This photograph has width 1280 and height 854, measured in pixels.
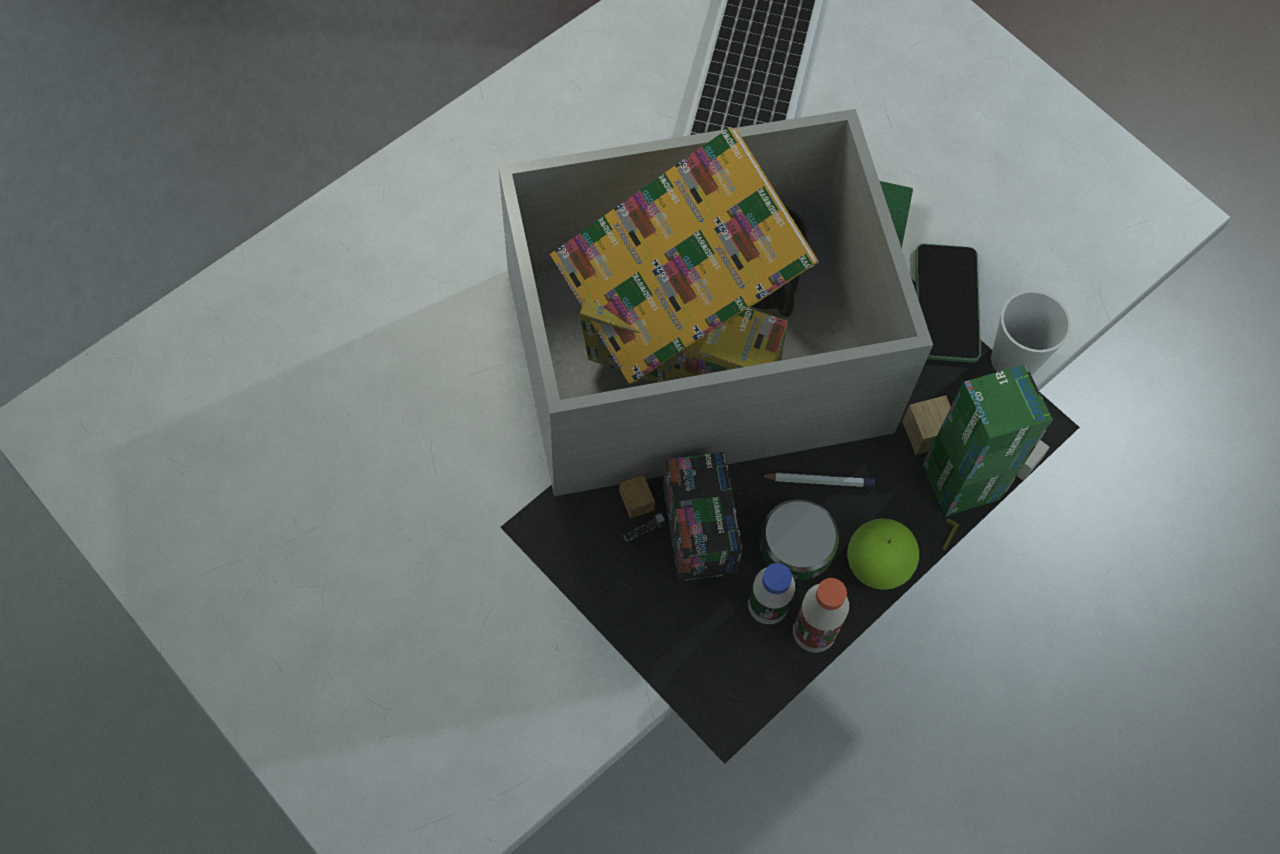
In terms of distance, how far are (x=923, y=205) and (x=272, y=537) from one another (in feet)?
2.892

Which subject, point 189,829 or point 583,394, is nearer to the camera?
point 583,394

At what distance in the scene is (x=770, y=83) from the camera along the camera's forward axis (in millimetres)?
1978

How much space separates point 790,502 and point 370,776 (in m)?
0.537

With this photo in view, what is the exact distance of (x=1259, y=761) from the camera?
7.746 feet

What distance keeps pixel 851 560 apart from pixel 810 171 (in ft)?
1.487

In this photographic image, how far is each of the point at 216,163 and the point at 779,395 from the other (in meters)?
1.498

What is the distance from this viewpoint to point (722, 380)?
5.158ft

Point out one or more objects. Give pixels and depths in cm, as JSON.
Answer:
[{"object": "can", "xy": [799, 538], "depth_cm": 170.1}, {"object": "bolt", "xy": [646, 527], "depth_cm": 172.6}]

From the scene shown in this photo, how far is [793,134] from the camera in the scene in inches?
67.50

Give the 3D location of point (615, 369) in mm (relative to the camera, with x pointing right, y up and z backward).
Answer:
(-29, 67, -1816)

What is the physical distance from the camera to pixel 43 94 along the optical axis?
2800mm

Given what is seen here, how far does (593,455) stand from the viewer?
5.477ft

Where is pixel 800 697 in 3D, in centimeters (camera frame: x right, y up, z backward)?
(24.6, -41.4, -238.0)

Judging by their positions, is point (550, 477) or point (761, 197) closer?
point (761, 197)

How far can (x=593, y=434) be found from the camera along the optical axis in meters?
1.620

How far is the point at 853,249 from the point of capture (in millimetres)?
1782
